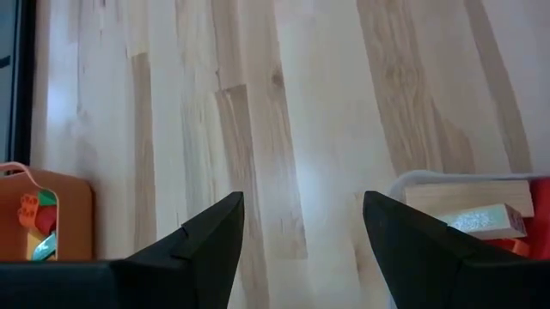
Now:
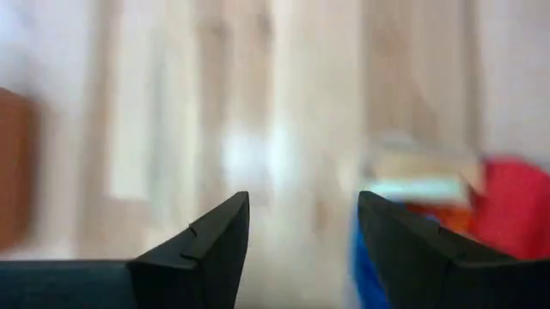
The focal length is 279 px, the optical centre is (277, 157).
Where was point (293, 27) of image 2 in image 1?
[302, 77]
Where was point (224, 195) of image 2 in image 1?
[260, 246]
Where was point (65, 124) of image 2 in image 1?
[119, 196]
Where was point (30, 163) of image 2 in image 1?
[94, 234]
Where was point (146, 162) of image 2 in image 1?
hidden
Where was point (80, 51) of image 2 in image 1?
[126, 131]
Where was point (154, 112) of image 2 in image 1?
[189, 175]
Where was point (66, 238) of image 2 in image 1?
hidden
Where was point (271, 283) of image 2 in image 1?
out of view
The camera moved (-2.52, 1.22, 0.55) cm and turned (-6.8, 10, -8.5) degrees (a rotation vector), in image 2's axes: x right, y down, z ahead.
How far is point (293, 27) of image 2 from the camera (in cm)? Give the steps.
Match in image 1: (302, 77)
Lens distortion: small
Corrected for the turn = (302, 77) rotated by (6.8, -10, 8.5) degrees = (268, 41)
Shift in x = 268 - 293 = -25 px
Pixels from centre = 268 - 277 = -9 px
Depth = (focal length * move right - pixels from centre * move ahead) / shift = (279 * (-2.52) - (-9) * 0.55) / (-25) = (-703.08 - (-4.95)) / (-25) = -698.13 / (-25) = 27.9 cm
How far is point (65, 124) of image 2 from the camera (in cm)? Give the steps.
Match in image 1: (119, 196)
Lens distortion: small
Corrected for the turn = (119, 196) rotated by (6.8, -10, 8.5) degrees = (46, 135)
Shift in x = 46 - 65 = -19 px
Pixels from centre = 46 - 277 = -231 px
Depth = (focal length * move right - pixels from centre * move ahead) / shift = (279 * (-2.52) - (-231) * 0.55) / (-19) = (-703.08 - (-127.05)) / (-19) = -576.03 / (-19) = 30.3 cm
